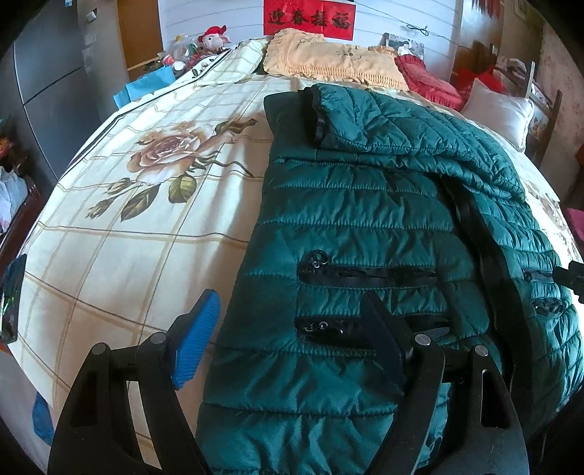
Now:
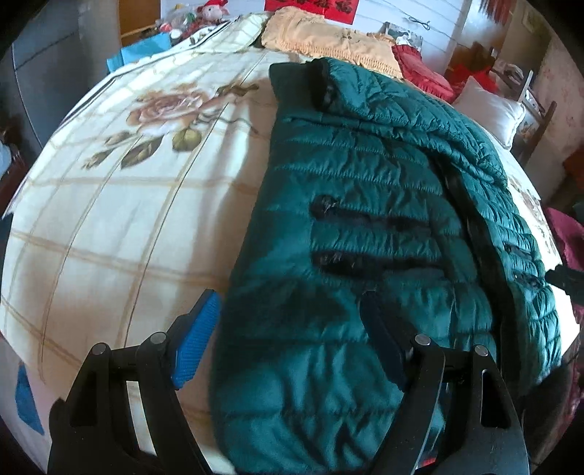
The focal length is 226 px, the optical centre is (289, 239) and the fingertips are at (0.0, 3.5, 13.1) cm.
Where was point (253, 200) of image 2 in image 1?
[244, 256]
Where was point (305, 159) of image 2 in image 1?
[296, 207]
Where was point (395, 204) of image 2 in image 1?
[396, 252]
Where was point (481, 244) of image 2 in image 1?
[495, 280]
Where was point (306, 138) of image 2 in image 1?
[298, 182]
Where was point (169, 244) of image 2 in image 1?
[164, 304]
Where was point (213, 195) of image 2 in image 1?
[204, 252]
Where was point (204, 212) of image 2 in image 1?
[196, 270]
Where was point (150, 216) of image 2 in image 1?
[147, 273]
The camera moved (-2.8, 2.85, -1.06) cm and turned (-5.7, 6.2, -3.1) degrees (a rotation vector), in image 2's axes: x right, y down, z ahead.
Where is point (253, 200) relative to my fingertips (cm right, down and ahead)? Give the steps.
Match in image 1: (244, 256)
Lens distortion: small
Corrected for the turn = (244, 256) rotated by (5.7, -6.2, 3.1) degrees = (218, 230)
Parallax in x = 218 − 253 = -35 px
Pixels from centre = 218 − 289 = -71 px
Depth = (focal length × move right − pixels from centre × move ahead) ÷ parallax = (226 × (-2.8) − (-71) × (-1.06)) ÷ (-35) = (-632.8 − 75.26) ÷ (-35) = -708.06 ÷ (-35) = 20.2 cm
Right of the camera = (x − centre x) × depth ÷ focal length = (253 − 289) × 20.2 ÷ 226 = -3.2 cm
Down from the camera = (y − centre y) × depth ÷ focal length = (200 − 239) × 20.2 ÷ 226 = -3.5 cm
From the fingertips = (right, down, depth) − fingertips = (-3.2, -3.5, 20.2) − (0.0, 3.5, 13.1) = (-3.2, -7.0, 7.1) cm
Between the fingers? no
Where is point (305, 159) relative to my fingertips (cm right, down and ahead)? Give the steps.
Match in image 1: (296, 207)
Lens distortion: small
Corrected for the turn = (296, 207) rotated by (5.7, -6.2, 3.1) degrees = (274, 183)
Parallax in x = 274 − 305 = -31 px
Pixels from centre = 274 − 289 = -15 px
Depth = (focal length × move right − pixels from centre × move ahead) ÷ parallax = (226 × (-2.8) − (-15) × (-1.06)) ÷ (-31) = (-632.8 − 15.9) ÷ (-31) = -648.7 ÷ (-31) = 20.9 cm
Right of the camera ≈ 1.6 cm
Down from the camera ≈ -7.7 cm
From the fingertips = (right, down, depth) − fingertips = (1.6, -7.7, 20.9) − (0.0, 3.5, 13.1) = (1.6, -11.2, 7.8) cm
Between the fingers? no
